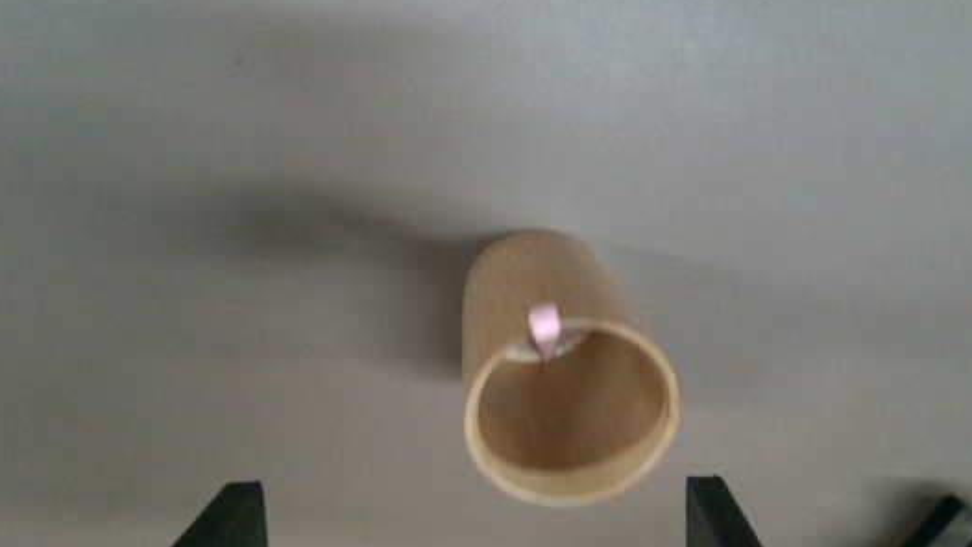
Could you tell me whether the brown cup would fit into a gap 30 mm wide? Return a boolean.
false
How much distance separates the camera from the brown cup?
approx. 334 mm
